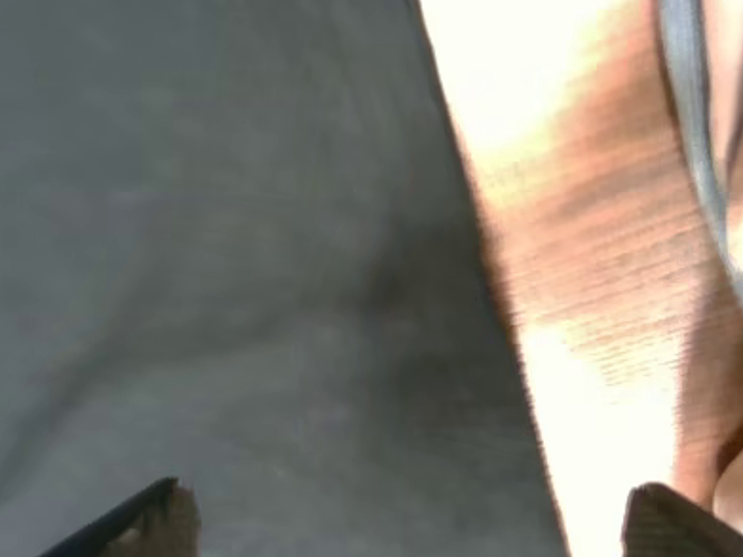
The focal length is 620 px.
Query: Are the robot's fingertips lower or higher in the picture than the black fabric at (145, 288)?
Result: In the picture, the robot's fingertips appear lower than the black fabric at (145, 288).
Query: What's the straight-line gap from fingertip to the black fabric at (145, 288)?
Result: About 12.1 centimeters straight-line.
